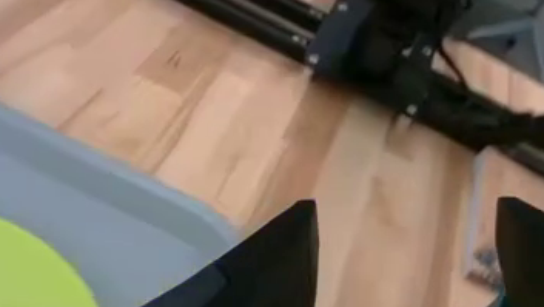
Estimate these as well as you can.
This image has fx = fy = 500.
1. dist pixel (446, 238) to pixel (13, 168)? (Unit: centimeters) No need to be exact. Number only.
33
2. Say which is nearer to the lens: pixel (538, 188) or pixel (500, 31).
pixel (538, 188)
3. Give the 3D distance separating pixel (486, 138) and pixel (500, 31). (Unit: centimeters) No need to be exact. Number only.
202
